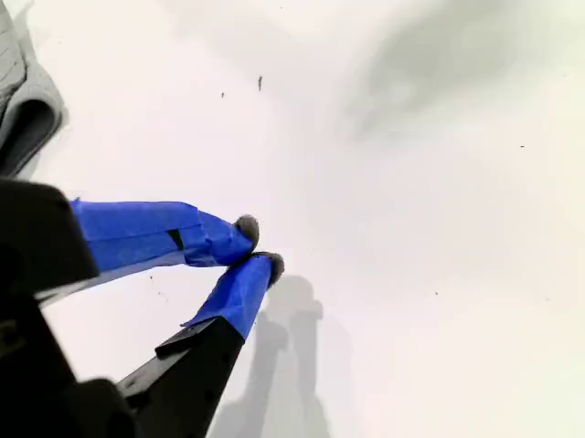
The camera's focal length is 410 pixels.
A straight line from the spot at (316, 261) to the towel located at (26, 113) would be 24.1 cm long.
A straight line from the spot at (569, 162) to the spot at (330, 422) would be 12.7 cm long.
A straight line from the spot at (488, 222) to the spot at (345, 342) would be 7.1 cm long.
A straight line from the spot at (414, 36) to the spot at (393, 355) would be 13.7 cm long.
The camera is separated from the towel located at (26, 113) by 28.6 cm.
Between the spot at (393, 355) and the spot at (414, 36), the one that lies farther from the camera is the spot at (414, 36).
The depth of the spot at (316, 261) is 17.7 cm.
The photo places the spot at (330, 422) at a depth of 15.6 cm.
